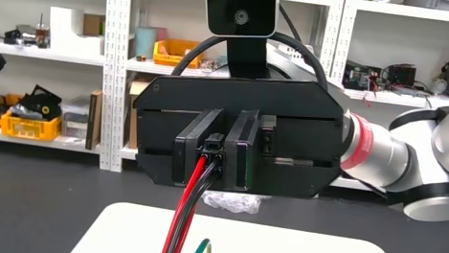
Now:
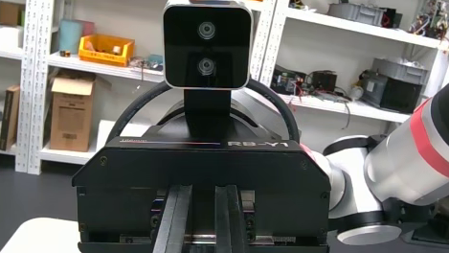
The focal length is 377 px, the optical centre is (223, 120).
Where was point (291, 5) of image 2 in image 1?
out of view
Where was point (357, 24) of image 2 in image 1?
[437, 11]
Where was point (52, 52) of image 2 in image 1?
[129, 57]
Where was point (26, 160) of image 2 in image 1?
[109, 158]
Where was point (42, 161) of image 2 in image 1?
[123, 159]
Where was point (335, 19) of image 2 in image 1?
[412, 8]
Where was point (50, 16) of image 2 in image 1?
[127, 24]
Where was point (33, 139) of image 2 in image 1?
[115, 139]
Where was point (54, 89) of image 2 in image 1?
[131, 92]
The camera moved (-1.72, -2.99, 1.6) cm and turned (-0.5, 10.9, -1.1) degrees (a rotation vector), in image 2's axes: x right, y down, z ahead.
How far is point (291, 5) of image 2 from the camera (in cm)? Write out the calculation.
Same point in image 1: out of view, so can't triangulate
Depth by eye ≈ 260.7 cm
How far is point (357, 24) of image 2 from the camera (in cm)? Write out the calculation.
Same point in image 1: (437, 11)
Lens distortion: small
With the camera's turn undone = (437, 11) rotated by (0.5, -10.9, 1.1) degrees = (353, 20)
Disparity in x = 353 − 357 = -4 px, too small to triangulate
Depth by eye ≈ 256.1 cm
